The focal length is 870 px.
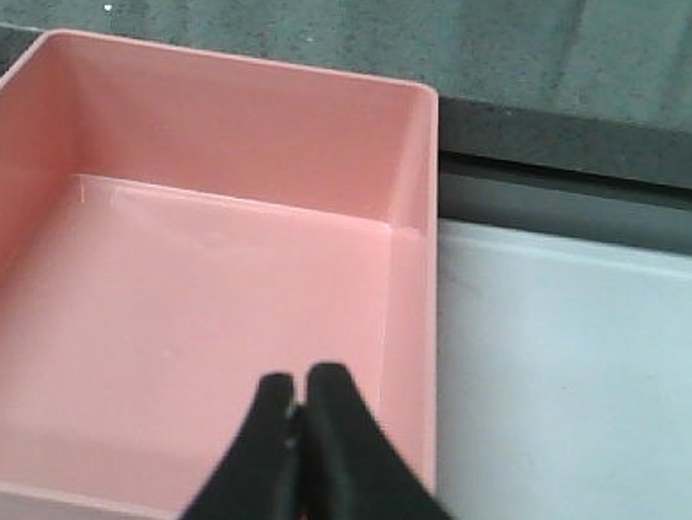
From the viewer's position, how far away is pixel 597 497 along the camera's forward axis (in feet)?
1.432

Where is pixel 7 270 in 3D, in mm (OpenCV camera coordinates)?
(-191, 6, 487)

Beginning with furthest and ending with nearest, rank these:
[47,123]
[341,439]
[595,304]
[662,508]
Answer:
[595,304]
[47,123]
[662,508]
[341,439]

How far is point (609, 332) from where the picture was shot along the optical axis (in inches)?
20.93

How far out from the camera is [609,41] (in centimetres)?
63.7

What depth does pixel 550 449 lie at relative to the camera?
0.455 m

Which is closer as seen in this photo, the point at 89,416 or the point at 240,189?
the point at 89,416

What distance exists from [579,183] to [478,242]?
0.249 feet

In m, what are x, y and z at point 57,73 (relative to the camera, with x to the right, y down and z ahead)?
(-0.175, -0.113, 0.517)

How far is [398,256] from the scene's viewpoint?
0.522m

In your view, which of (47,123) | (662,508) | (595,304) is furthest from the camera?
(595,304)

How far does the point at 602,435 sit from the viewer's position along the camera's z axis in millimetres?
468

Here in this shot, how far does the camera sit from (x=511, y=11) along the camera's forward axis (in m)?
0.660

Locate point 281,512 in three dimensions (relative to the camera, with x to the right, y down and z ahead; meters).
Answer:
(-0.006, 0.023, 0.081)

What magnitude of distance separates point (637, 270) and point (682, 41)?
0.191 m

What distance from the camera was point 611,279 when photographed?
0.573 m

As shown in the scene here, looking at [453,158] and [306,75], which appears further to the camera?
[453,158]

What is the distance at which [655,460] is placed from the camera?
0.460m

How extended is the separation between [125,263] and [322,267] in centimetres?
11.8

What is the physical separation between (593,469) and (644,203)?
0.680 ft

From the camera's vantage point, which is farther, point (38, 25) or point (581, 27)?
point (581, 27)

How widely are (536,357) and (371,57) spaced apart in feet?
0.707
